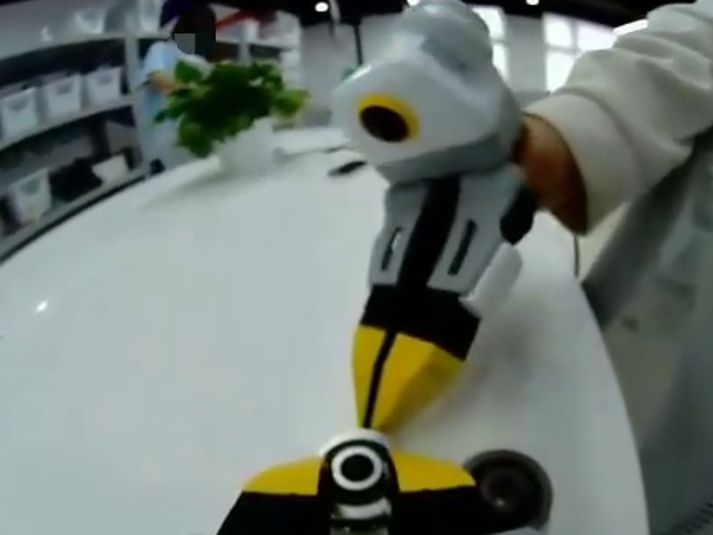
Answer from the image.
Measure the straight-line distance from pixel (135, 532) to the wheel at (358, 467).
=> It comes to 0.111 m.
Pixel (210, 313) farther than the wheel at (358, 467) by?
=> 0.131 m, approximately.
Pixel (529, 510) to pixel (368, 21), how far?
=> Looks like 5.639 m.
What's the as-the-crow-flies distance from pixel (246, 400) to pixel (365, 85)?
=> 0.166 m
